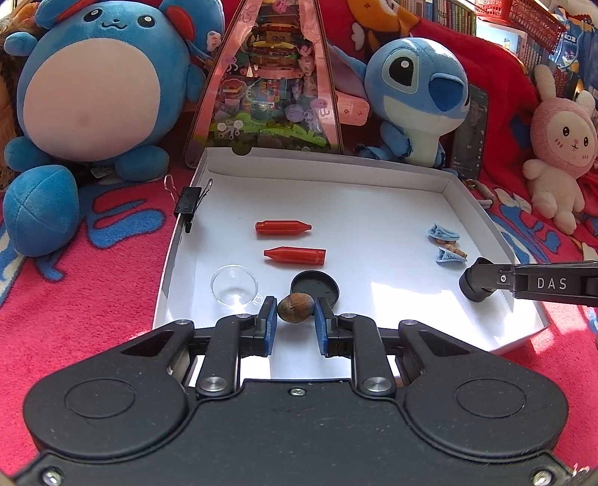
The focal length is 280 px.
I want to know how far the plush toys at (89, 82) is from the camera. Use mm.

approximately 164 mm

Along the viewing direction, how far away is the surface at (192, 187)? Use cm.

approximately 20.5 cm

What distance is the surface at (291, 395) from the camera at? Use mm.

approximately 57 mm

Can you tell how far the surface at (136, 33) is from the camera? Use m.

approximately 0.171 m

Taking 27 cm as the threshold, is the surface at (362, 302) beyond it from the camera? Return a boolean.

false

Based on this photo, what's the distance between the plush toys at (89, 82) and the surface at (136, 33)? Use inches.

approximately 2.4 in

